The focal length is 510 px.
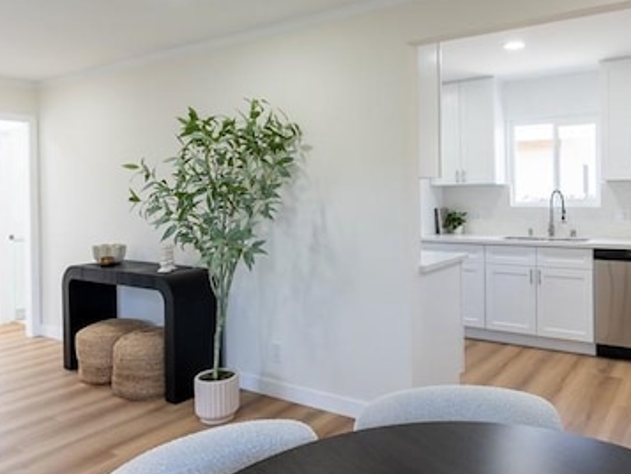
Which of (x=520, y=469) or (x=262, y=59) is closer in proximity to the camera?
(x=520, y=469)

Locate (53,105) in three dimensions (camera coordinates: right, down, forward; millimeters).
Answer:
(-2345, -1229, 5094)

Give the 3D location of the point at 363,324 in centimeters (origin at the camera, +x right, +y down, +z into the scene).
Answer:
(30, 51, 309)

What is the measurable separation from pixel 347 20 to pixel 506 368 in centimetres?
277

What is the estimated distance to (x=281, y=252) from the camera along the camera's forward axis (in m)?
3.47

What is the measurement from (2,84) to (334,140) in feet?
11.7

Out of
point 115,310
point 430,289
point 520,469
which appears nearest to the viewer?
point 520,469

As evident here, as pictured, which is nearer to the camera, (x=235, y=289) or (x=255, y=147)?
(x=255, y=147)

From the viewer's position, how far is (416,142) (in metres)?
2.86

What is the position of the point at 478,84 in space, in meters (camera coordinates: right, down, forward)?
(1.60, -1.50, 4.76)

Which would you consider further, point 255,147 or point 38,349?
point 38,349

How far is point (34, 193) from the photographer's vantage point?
5.27 m

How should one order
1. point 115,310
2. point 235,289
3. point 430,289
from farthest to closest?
1. point 115,310
2. point 235,289
3. point 430,289

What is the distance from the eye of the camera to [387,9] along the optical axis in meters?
2.81

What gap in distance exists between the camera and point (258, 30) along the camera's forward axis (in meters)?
3.42

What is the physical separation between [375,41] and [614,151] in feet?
8.14

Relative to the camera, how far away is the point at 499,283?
172 inches

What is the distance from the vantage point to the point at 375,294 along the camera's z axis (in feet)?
9.94

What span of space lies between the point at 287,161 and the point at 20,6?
1.74 metres

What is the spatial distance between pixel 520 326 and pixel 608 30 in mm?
2461

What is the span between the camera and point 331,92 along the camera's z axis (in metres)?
3.12

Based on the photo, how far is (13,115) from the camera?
16.8ft

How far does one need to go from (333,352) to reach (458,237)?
2.02 m
